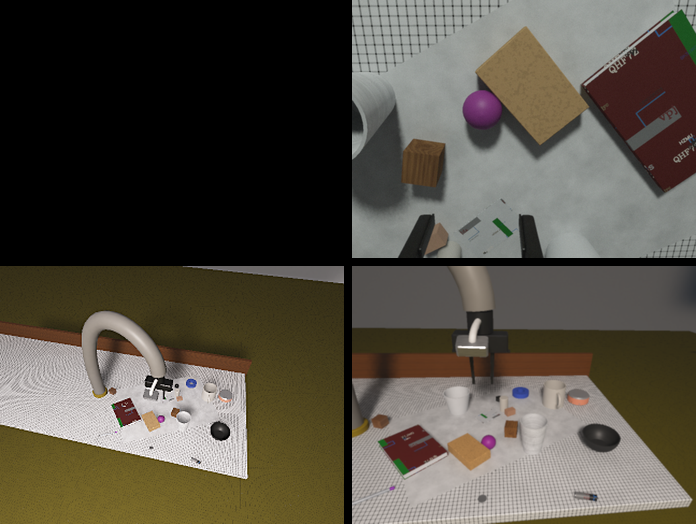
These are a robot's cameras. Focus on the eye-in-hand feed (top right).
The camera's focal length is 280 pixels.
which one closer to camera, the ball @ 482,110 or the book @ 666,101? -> the ball
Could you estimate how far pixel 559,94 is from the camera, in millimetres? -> around 297 millimetres
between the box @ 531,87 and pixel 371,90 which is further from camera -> the box @ 531,87
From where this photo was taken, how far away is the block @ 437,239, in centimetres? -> around 35.1 centimetres
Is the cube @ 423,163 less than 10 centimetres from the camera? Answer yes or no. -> no
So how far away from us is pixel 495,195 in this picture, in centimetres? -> around 36.1 centimetres
